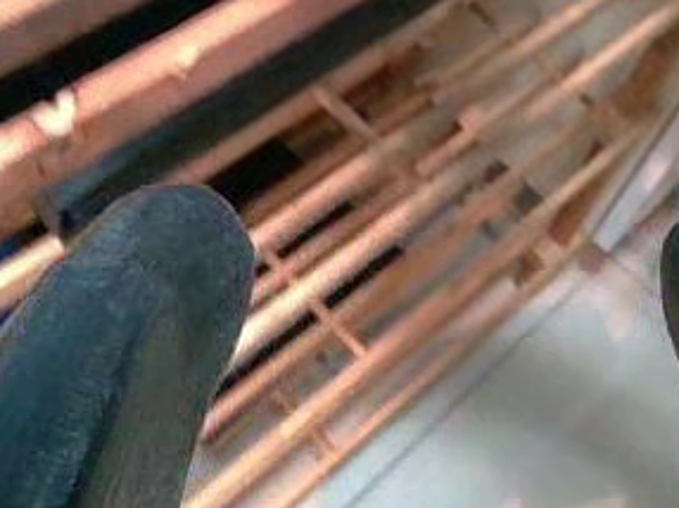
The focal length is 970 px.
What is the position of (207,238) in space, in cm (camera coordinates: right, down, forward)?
(-1.3, -0.2, 9.4)

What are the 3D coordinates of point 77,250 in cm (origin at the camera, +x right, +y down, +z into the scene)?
(-2.2, 0.0, 8.4)

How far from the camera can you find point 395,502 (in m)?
0.83

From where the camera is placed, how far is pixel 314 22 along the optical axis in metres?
0.25

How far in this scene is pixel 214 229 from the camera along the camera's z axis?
0.10 meters

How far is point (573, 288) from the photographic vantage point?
919 mm

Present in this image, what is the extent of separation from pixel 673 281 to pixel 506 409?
78.8 cm

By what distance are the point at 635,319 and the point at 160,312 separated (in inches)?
34.91

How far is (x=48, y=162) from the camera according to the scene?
0.21m

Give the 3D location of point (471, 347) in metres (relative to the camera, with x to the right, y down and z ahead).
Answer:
(0.119, 0.084, 0.882)

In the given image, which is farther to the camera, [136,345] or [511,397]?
[511,397]

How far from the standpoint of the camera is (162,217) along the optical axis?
0.09m

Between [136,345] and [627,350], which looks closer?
[136,345]

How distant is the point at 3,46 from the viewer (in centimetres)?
21.2

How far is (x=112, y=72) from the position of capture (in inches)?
8.61

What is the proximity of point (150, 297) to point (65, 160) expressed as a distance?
0.15 m

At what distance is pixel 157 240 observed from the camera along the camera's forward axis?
8.6 centimetres

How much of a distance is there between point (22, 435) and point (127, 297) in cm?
1.4

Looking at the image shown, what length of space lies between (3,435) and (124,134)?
17.2cm

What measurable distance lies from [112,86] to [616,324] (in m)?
0.77
